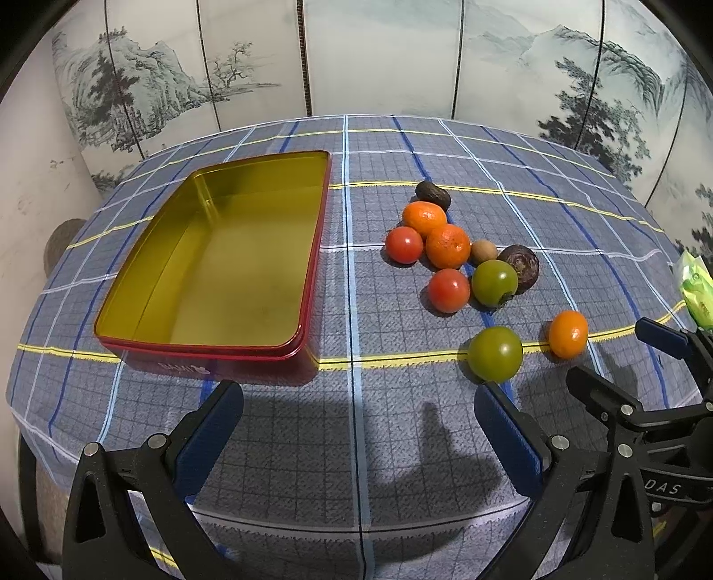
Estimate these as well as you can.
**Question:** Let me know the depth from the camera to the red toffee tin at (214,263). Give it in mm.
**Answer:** Around 235 millimeters.

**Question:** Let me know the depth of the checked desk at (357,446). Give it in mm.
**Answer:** Around 144 millimeters.

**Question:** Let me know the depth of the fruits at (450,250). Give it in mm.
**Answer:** Around 202 millimeters.

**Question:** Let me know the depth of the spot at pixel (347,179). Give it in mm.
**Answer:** Around 316 millimeters.

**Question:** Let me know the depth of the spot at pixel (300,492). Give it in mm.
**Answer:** Around 124 millimeters.

